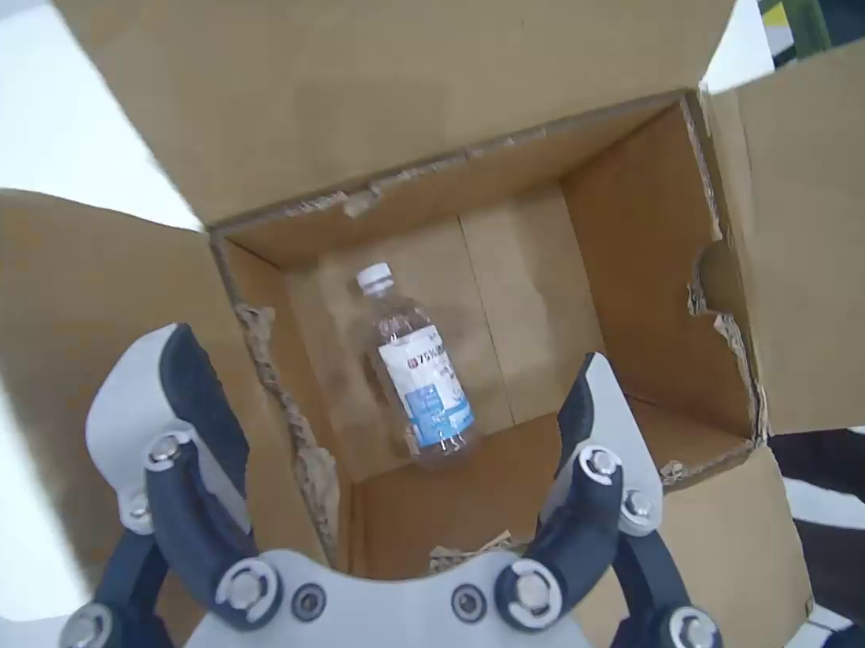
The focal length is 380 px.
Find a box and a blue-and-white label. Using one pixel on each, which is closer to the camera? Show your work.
Box: at (471, 104), depth ≈ 18.9 cm
Blue-and-white label: at (418, 364), depth ≈ 30.7 cm
Compare the depths: 18.9 < 30.7
Answer: box
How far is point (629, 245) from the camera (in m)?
0.31
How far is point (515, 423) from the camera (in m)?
0.39
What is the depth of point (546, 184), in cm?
37.2
